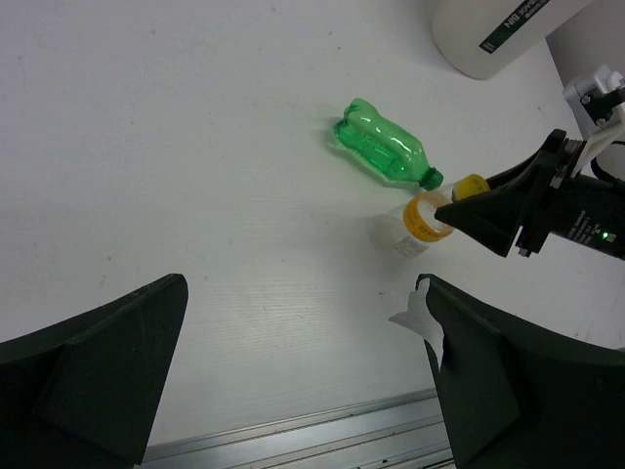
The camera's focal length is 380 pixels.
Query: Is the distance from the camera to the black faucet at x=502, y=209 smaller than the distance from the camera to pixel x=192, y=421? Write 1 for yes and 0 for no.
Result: not in this picture
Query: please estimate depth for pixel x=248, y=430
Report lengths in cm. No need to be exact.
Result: around 36 centimeters
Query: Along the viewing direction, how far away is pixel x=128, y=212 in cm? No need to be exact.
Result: around 37 centimeters
